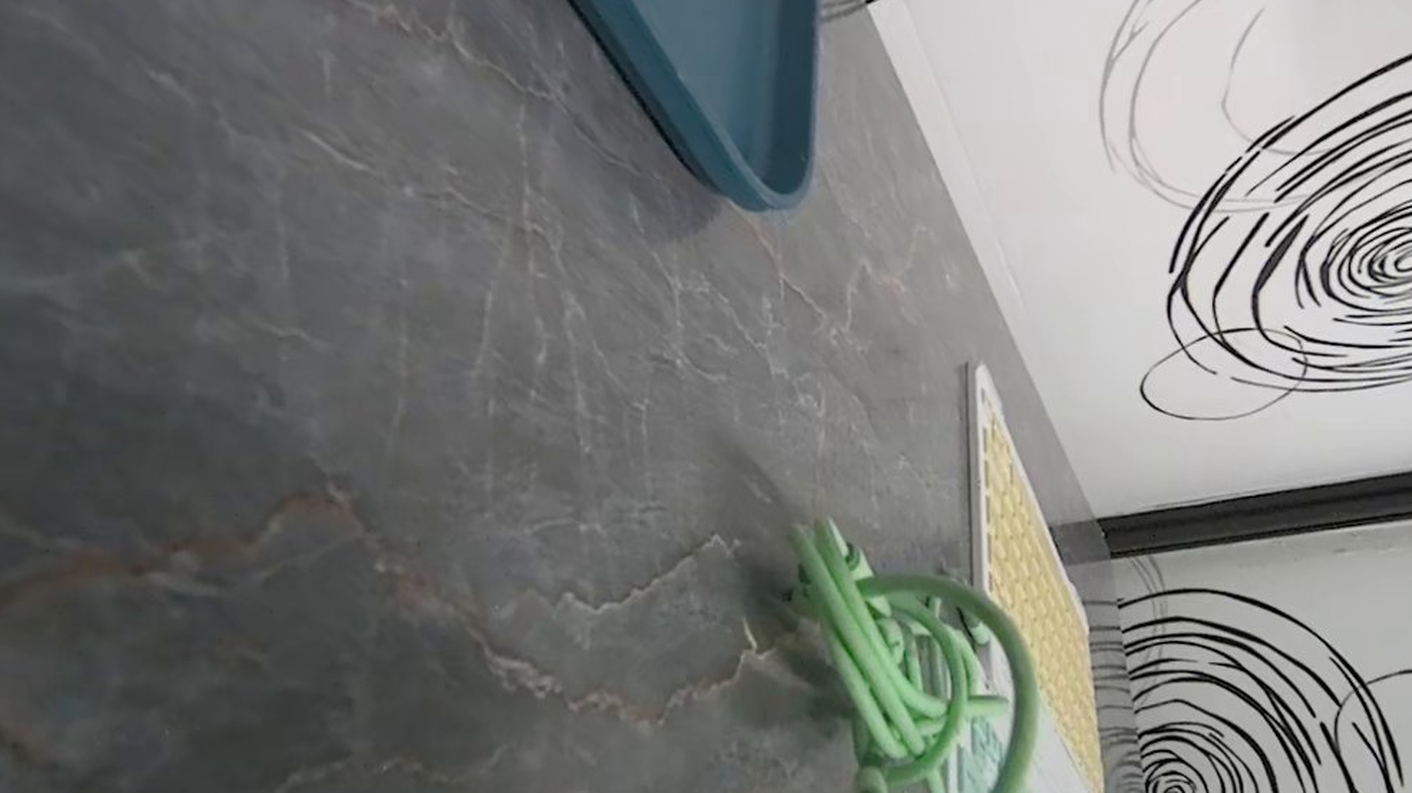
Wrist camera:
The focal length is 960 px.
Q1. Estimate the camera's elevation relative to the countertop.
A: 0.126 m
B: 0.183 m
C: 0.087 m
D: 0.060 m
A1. C

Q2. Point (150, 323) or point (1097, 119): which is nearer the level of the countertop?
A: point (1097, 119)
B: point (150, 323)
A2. B

